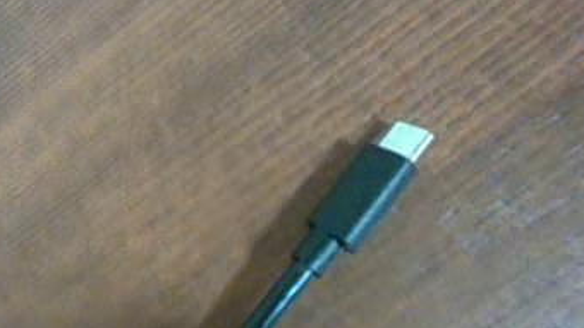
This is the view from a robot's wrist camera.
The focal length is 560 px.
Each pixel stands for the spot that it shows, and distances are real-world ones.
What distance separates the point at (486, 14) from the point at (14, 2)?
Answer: Approx. 4.2 inches
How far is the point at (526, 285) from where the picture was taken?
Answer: Approx. 4.3 inches
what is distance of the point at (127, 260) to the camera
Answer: Approx. 4.4 inches
